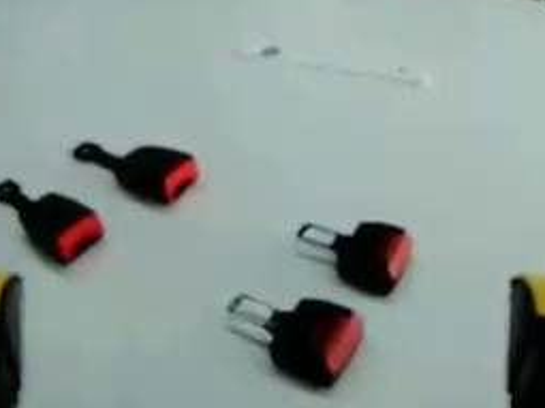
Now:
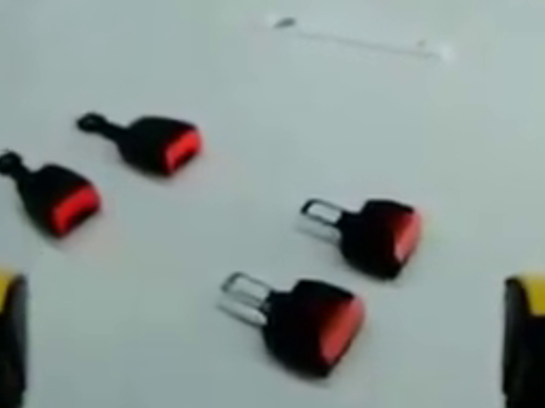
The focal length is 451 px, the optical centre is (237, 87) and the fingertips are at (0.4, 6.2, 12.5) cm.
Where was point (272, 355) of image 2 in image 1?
[278, 370]
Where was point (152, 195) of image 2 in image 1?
[152, 222]
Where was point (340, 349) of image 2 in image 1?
[343, 362]
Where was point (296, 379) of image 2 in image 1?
[300, 391]
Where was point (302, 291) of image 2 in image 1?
[304, 309]
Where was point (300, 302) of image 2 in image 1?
[303, 319]
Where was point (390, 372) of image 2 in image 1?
[389, 383]
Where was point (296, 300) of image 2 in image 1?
[299, 318]
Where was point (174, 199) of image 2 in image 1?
[173, 226]
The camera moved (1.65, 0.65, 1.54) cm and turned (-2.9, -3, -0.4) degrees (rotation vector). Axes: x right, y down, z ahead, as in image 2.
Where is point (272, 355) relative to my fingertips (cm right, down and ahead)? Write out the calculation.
In image 1: (278, 370)
Lens distortion: large, but it mostly cancels out here
With the camera's turn undone = (278, 370) rotated by (2.9, 3, 0.4) degrees = (299, 341)
Parallax in x = 299 - 272 = 27 px
Pixels from centre = 299 - 237 = 62 px
Depth = (focal length * move right - pixels from centre * move ahead) / parallax = (451 * 1.65 - 62 * 1.54) / 27 = (744.15 - 95.48) / 27 = 648.67 / 27 = 24.0 cm
Right of the camera ~ 2.2 cm
Down from the camera ~ 16.5 cm
Offset = (right, down, depth) - fingertips = (2.2, 16.5, 24.0) - (0.4, 6.2, 12.5) = (1.8, 10.3, 11.5) cm
Between the fingers? no
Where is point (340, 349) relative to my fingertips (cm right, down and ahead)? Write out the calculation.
In image 1: (343, 362)
Lens distortion: too large to triangulate
Estimated depth ~ 21.7 cm
Right of the camera ~ 5.8 cm
Down from the camera ~ 14.7 cm
Offset = (right, down, depth) - fingertips = (5.8, 14.7, 21.7) - (0.4, 6.2, 12.5) = (5.4, 8.5, 9.2) cm
Between the fingers? no
